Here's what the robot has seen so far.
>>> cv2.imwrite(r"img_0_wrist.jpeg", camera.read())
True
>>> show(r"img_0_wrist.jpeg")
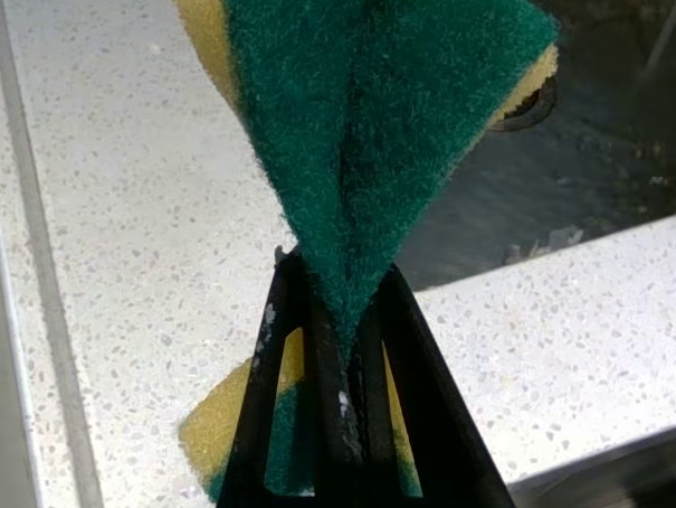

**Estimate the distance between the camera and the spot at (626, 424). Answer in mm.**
332

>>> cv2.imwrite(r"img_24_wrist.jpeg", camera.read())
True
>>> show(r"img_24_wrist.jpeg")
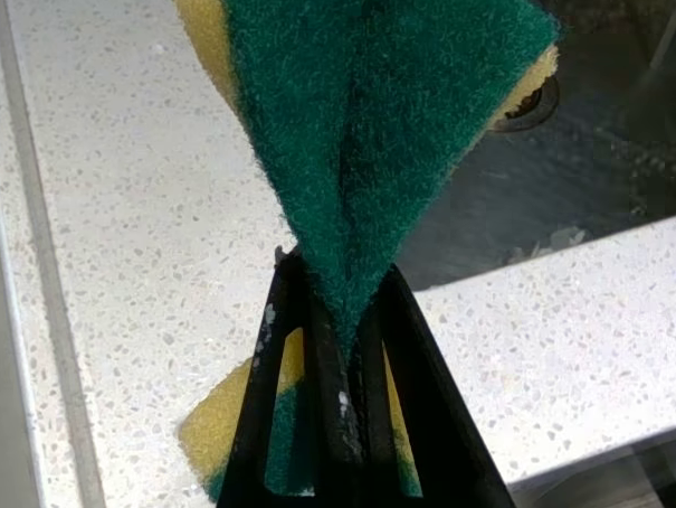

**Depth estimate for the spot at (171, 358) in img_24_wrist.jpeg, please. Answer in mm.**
338

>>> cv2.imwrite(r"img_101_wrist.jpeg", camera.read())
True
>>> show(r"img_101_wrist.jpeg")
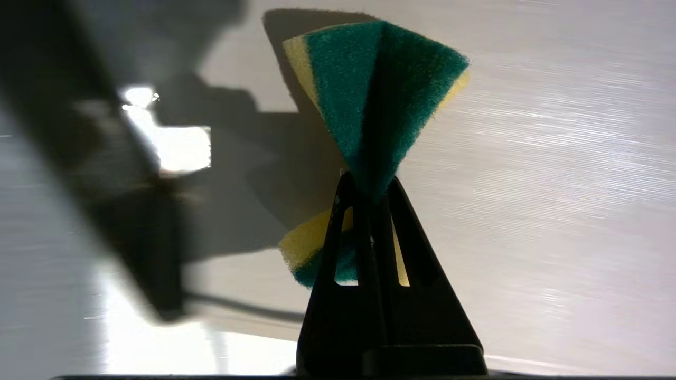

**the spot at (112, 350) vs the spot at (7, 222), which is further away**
spot at (112, 350)

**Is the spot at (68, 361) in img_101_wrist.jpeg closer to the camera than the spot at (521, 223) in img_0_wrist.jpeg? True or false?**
true

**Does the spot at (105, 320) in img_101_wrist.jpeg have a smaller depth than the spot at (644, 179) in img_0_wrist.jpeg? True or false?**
true

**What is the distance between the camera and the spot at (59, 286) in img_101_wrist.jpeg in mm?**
196

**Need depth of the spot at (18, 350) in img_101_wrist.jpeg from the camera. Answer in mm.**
199

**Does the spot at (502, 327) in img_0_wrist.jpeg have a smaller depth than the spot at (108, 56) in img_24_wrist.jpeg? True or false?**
true

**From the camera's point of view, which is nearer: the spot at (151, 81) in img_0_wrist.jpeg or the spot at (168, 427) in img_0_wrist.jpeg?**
spot at (168, 427) in img_0_wrist.jpeg

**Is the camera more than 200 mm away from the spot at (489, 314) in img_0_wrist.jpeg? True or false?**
true

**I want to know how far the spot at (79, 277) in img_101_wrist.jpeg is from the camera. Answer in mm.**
199

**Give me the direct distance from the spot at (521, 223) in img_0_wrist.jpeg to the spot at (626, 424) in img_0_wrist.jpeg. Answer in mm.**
357

